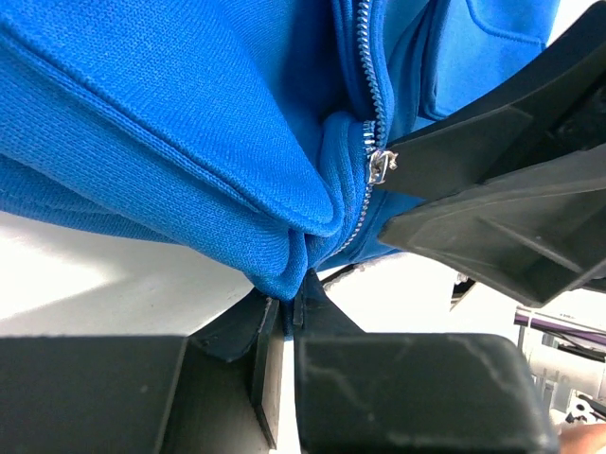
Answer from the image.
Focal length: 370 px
### Estimate how far from the lens the spot at pixel column 264, row 341 is. No need to be exact.
about 0.08 m

### how far between the spot at pixel column 264, row 341 and the spot at pixel column 540, row 261
No need to be exact.
about 0.13 m

### How far do you reckon the spot at pixel column 119, row 210 is from the spot at pixel column 6, row 278? No need to be exact.
about 0.07 m

